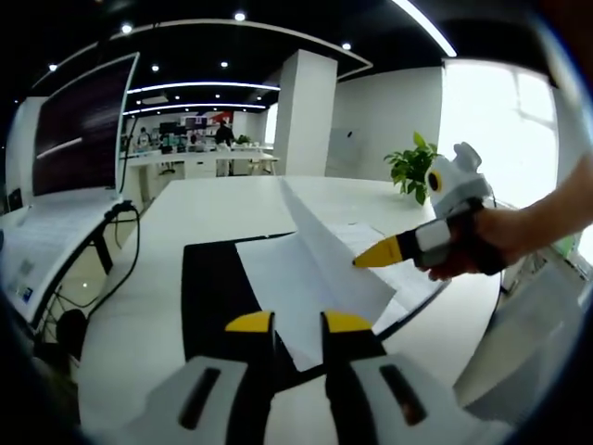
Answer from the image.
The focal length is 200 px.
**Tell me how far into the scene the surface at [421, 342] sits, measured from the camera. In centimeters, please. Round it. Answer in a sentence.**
The range from the camera to the surface at [421, 342] is 19 centimeters.

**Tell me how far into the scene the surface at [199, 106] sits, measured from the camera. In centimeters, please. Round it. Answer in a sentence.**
The range from the camera to the surface at [199, 106] is 530 centimeters.

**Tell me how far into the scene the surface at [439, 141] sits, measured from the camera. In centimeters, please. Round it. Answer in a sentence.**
The range from the camera to the surface at [439, 141] is 195 centimeters.

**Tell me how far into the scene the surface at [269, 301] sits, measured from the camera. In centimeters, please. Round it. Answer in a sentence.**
The range from the camera to the surface at [269, 301] is 26 centimeters.

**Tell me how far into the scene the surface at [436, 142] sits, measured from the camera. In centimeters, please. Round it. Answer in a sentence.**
The range from the camera to the surface at [436, 142] is 199 centimeters.

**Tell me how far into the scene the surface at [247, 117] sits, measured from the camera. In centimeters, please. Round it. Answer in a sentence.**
The range from the camera to the surface at [247, 117] is 623 centimeters.

